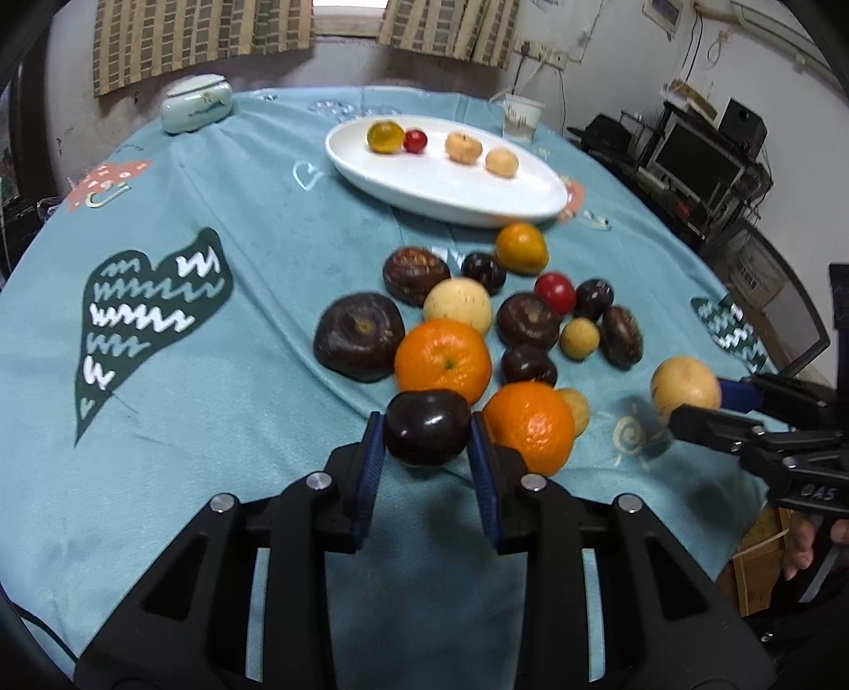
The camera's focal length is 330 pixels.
Would sliding the pale lidded ceramic jar rightward in the image start closing the horizontal gap to the dark purple plum? Answer in JSON.
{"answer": "yes"}
If this photo were flipped left-to-right, would the orange at <529, 428> be to the right or left of the pale lidded ceramic jar? Answer in JSON.
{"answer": "left"}
Would `dist(the orange at <529, 428>) < dist(the pale lidded ceramic jar)` evaluate to true, with dist measured from the camera? Answer in JSON.
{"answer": "yes"}
With one ping from a sonar on the camera, would it pick up the echo off the pale lidded ceramic jar before the one off the orange at <529, 428>? Answer in JSON.
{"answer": "no"}
Looking from the bottom of the picture upward, is the dark purple plum seen later than the pale lidded ceramic jar? Answer in JSON.
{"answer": "no"}
